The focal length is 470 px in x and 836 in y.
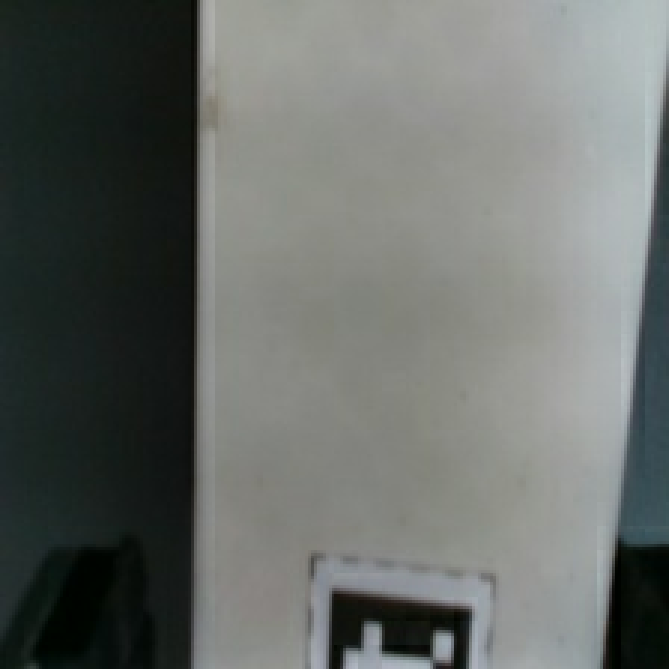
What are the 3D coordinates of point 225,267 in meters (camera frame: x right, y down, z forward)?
(-0.015, -0.005, 0.062)

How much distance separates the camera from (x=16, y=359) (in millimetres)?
97

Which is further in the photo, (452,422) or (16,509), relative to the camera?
(16,509)

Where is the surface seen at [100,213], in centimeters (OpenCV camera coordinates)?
(-4.7, -1.3, 9.3)

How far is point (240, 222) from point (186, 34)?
0.131ft

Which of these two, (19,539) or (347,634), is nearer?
(347,634)

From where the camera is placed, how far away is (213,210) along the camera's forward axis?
61mm

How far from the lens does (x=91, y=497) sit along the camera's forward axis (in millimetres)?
98

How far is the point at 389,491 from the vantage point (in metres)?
0.064

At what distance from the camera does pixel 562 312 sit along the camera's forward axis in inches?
2.44

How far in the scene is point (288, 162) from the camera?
61 millimetres

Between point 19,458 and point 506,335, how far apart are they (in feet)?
0.317

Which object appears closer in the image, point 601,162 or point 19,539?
point 601,162

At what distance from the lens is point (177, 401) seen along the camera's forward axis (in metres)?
0.096

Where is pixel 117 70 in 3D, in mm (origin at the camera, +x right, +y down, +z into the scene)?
(-42, -28, 90)

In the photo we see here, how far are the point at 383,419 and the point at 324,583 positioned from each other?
0.015 m

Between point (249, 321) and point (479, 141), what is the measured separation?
0.107 feet

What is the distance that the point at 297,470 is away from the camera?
0.064 m

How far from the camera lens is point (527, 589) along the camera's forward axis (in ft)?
0.213

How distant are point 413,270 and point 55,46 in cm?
7.5

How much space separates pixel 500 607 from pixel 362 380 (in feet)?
0.085
